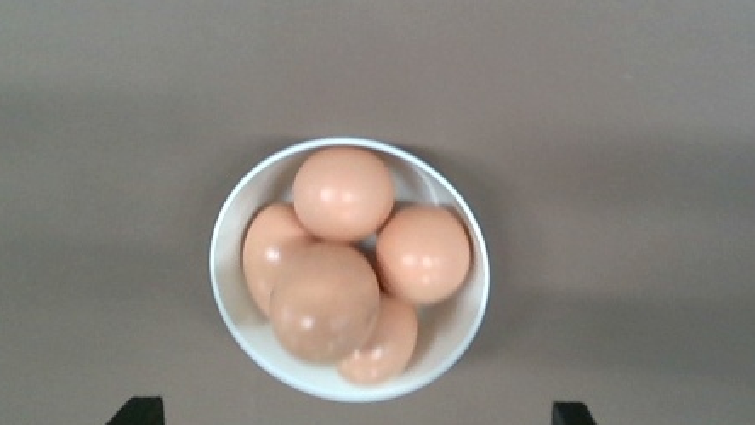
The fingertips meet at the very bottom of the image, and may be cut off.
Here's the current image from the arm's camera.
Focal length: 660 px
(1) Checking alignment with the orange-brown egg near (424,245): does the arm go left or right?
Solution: right
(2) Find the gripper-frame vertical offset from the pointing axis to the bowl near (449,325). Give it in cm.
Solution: 2.2 cm down
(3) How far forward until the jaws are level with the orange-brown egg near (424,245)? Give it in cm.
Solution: 11.0 cm
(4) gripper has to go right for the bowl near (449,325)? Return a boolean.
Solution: true
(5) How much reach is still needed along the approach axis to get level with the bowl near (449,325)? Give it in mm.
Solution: 127 mm
